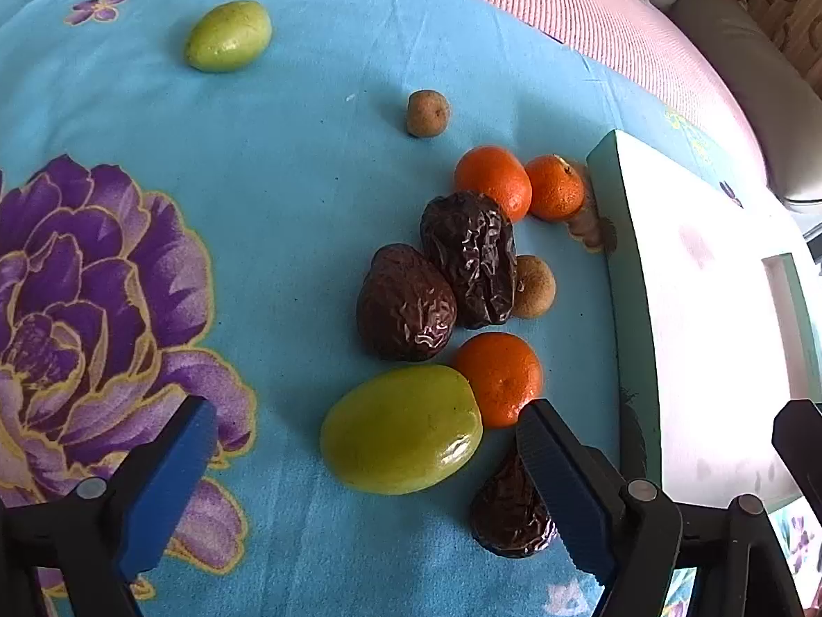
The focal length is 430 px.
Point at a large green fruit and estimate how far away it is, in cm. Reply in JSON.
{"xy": [401, 439], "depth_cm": 11.4}
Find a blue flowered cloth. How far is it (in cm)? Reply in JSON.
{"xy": [288, 182], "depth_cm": 17.7}
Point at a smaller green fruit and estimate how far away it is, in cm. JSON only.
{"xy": [227, 37], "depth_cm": 18.1}
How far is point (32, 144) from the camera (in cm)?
14.8
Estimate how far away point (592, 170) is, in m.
0.233
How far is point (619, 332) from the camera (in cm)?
18.6
